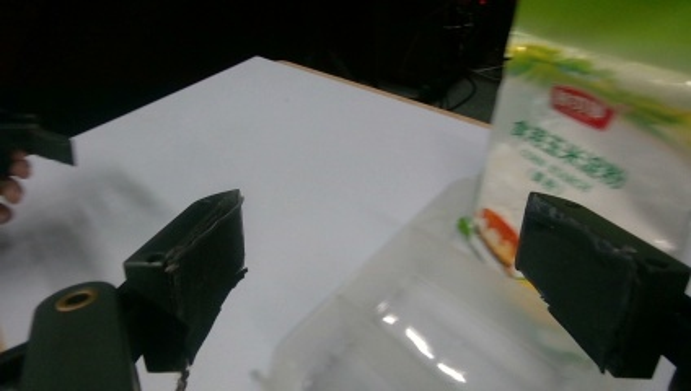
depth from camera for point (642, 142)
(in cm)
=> 17.3 centimeters
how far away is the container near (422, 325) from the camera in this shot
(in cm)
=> 26.3 centimeters
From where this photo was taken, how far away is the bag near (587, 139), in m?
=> 0.194 meters
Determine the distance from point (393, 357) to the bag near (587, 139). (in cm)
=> 16.4 centimeters
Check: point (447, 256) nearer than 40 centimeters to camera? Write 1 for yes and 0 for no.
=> 1
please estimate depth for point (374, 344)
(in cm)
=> 21.6 centimeters
